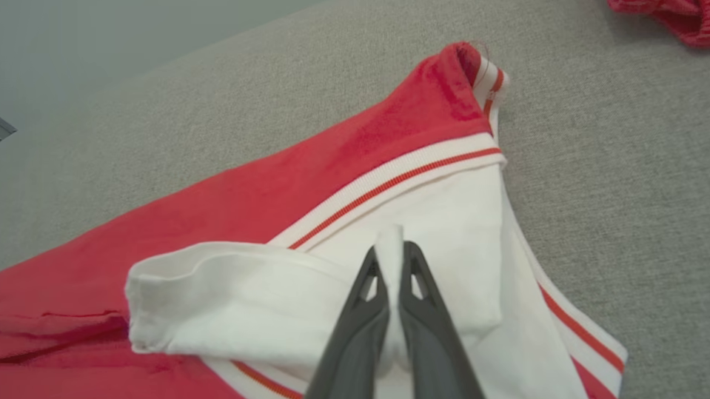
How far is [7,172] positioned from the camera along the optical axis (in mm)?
414

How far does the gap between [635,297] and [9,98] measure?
1.280 metres

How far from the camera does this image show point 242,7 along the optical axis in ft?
2.411

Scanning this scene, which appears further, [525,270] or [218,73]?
[218,73]

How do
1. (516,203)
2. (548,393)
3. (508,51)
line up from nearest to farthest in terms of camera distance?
1. (548,393)
2. (516,203)
3. (508,51)

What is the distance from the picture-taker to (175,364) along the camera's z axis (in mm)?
162

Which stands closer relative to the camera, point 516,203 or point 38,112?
point 516,203

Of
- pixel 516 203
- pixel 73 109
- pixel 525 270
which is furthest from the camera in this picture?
pixel 73 109

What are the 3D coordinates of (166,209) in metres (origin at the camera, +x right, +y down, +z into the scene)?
(-0.106, 0.006, 0.213)

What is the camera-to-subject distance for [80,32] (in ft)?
2.585

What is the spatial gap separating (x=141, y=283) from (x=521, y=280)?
13.0 centimetres

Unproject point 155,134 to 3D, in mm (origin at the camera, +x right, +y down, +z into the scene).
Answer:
(-163, -53, 311)

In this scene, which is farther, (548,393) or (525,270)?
(525,270)

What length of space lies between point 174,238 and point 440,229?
145mm

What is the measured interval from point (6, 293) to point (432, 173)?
275 mm

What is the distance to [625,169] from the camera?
0.478 feet

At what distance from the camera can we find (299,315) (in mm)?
124

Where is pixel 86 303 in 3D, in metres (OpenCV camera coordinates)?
(-0.133, 0.052, 0.183)

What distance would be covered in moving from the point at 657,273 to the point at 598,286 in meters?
0.021

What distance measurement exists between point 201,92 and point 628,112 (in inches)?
12.36

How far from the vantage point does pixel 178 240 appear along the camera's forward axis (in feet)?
0.637

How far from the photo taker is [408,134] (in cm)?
15.7

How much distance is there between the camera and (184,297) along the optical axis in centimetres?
12.7
